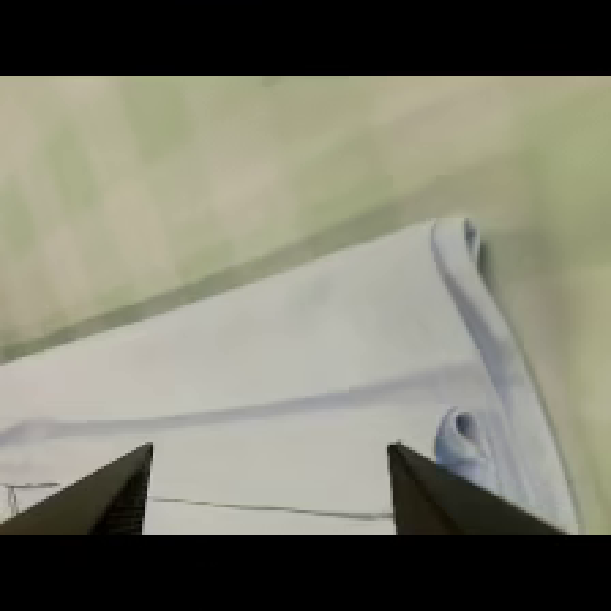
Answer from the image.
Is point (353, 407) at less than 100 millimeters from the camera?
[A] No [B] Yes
A

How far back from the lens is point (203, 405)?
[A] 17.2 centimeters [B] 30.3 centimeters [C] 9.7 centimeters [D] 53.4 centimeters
B

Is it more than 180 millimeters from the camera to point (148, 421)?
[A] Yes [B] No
A

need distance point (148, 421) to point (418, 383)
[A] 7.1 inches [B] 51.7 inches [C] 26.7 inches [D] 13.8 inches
A

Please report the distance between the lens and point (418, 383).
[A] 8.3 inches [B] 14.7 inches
A

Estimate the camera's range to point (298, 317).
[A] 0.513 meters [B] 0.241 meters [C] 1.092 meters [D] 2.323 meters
B

